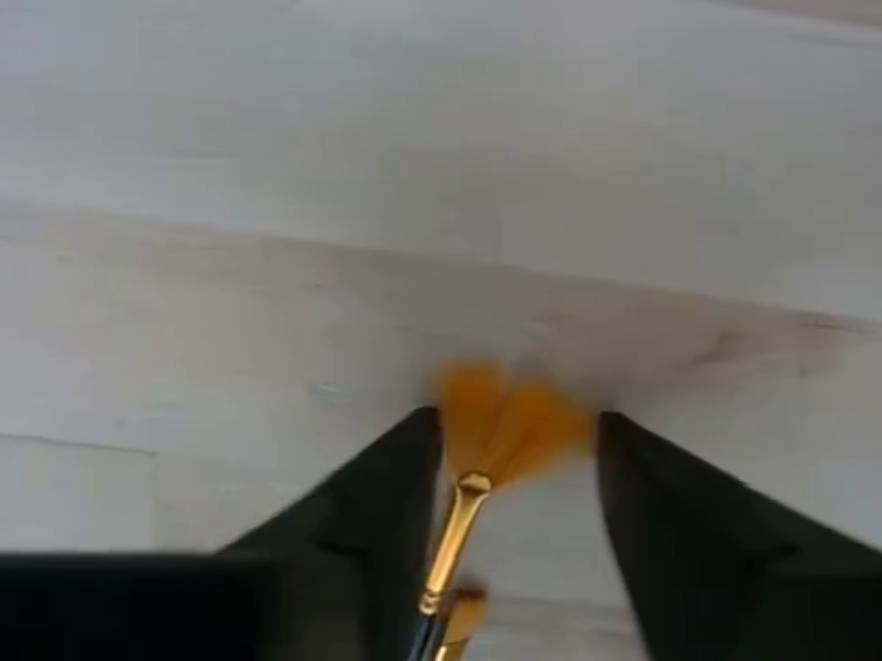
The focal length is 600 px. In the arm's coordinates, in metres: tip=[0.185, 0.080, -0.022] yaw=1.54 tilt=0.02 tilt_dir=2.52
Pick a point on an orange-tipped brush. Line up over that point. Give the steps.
Orange-tipped brush: at (484, 450)
Spot straight below the gripper: (520, 434)
Offset right in the picture: about -0.006 m
Offset up in the picture: about -0.001 m
Picture right, in the arm's axes = (cos(yaw), sin(yaw)) = (cos(1.54), sin(1.54)) = (0.031, 1.000)
Picture up, in the arm's axes = (-sin(yaw), cos(yaw)) = (-1.000, 0.031)
Move = offset right * picture right + offset up * picture up = -0.006 * (0.031, 1.000) + (-0.001) * (-1.000, 0.031) = (0.001, -0.006) m
New position = tip + move = (0.185, 0.080) + (0.001, -0.006) = (0.186, 0.074) m
Length of the move = sqrt(0.001^2 + (-0.006)^2) = 0.006 m
Already lined up (within 0.02 m)? 0.006 < 0.02, so yes
